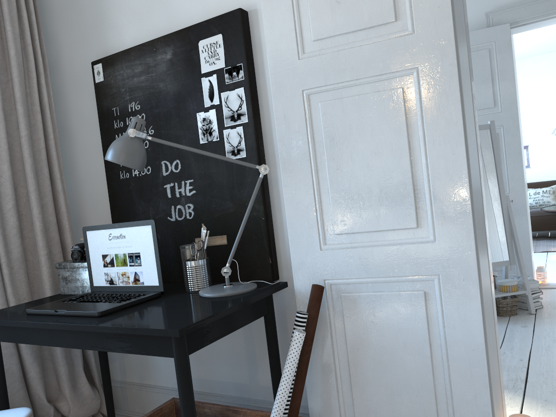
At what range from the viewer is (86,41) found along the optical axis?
8.45 ft

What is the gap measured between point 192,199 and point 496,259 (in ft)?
8.50

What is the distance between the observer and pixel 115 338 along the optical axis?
1.61 meters

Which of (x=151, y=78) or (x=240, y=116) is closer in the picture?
(x=240, y=116)

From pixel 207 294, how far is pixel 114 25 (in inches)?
60.4

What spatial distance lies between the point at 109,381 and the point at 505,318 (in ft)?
9.16

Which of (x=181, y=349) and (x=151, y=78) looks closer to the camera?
(x=181, y=349)

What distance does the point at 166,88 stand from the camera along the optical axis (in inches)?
88.8

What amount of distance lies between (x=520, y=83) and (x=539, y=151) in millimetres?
1131

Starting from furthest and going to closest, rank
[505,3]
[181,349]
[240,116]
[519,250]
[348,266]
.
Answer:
[505,3]
[519,250]
[240,116]
[348,266]
[181,349]

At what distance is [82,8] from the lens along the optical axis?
2563 millimetres

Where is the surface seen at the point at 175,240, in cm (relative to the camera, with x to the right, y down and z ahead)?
(-49, 11, 232)

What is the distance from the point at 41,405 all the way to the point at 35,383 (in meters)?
0.13

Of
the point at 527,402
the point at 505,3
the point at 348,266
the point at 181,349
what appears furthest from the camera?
the point at 505,3

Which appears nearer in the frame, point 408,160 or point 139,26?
point 408,160

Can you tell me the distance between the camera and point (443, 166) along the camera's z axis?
164cm

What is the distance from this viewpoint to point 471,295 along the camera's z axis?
164 centimetres

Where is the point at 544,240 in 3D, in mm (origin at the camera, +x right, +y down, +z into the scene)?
(3814, 336, 6895)

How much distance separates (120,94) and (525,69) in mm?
7290

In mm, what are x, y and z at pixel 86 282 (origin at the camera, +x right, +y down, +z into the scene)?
(-878, 296, 2202)

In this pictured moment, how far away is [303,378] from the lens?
5.77 ft

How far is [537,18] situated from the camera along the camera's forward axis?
4083 millimetres

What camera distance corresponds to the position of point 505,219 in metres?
3.74
